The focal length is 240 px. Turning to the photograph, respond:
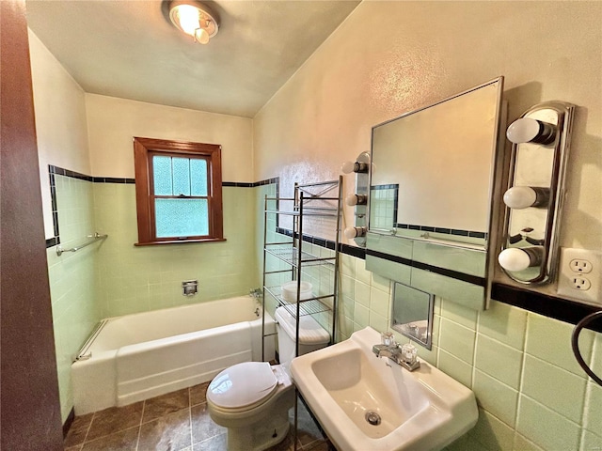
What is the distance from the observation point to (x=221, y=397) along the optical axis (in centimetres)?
132

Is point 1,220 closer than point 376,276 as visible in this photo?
Yes

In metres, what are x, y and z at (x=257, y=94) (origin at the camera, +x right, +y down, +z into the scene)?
(-0.39, -1.18, 2.19)

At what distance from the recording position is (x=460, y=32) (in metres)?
0.82

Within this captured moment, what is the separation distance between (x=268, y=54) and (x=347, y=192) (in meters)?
1.07

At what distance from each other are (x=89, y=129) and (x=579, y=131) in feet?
10.3

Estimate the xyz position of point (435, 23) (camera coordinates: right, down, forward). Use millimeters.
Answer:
(493, -741, 894)

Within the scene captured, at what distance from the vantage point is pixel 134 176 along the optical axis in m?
2.38

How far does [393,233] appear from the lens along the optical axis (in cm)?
109

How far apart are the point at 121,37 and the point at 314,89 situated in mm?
1180

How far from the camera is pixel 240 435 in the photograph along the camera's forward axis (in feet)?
4.54

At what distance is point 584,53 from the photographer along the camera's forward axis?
574 millimetres

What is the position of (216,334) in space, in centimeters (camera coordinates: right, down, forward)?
(-72, 93, 207)

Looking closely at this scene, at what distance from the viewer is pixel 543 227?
64 cm

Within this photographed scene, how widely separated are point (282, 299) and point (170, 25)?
1775 millimetres

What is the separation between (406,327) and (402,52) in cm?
117

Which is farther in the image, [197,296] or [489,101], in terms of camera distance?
[197,296]

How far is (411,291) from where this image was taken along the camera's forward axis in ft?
3.33

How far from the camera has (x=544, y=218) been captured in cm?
64

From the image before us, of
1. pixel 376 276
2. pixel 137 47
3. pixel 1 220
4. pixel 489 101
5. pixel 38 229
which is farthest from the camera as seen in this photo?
pixel 137 47

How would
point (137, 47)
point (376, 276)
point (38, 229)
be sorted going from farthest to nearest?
point (137, 47)
point (376, 276)
point (38, 229)

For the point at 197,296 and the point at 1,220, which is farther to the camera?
the point at 197,296

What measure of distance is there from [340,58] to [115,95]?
2122 mm
